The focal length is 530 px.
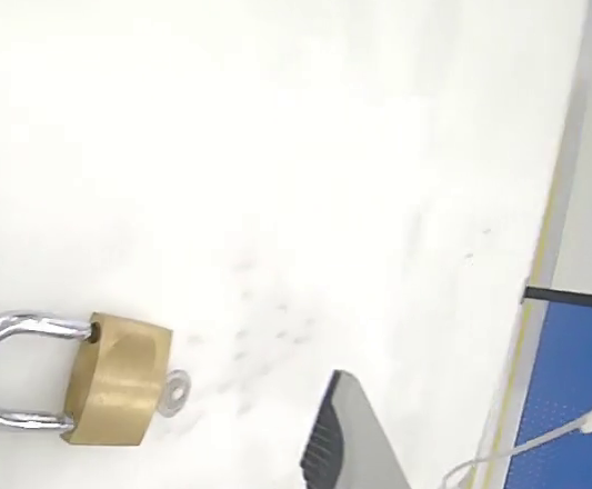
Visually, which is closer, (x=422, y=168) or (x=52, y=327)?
(x=52, y=327)

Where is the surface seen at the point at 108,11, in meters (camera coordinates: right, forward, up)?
(-0.056, 0.167, 0.070)

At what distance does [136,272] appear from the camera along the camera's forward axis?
0.607 feet

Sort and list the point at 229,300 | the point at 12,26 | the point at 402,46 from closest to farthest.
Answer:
the point at 12,26, the point at 229,300, the point at 402,46

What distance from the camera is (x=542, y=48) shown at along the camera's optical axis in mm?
508

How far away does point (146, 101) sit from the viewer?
0.182 m

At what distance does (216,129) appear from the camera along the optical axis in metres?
0.211

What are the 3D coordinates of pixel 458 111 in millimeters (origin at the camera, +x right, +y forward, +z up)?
(96, 392, 78)

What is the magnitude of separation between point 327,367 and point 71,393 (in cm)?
17.6

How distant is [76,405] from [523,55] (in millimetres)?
430

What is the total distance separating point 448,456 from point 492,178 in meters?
0.273

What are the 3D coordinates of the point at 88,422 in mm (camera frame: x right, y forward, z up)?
(-66, 160, -57)

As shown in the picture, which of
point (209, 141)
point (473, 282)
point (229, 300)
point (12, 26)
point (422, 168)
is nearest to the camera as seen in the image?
point (12, 26)

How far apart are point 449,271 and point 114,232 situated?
1.029 ft

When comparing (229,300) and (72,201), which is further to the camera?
(229,300)

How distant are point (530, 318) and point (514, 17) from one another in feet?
9.452

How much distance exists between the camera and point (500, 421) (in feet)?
10.327

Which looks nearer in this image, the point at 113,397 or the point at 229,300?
the point at 113,397

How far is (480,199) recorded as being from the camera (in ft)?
1.503

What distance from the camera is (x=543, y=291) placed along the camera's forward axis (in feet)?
9.952

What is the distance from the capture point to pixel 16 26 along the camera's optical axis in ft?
0.468

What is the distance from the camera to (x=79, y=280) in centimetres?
16.5

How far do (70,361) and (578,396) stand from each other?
3072mm
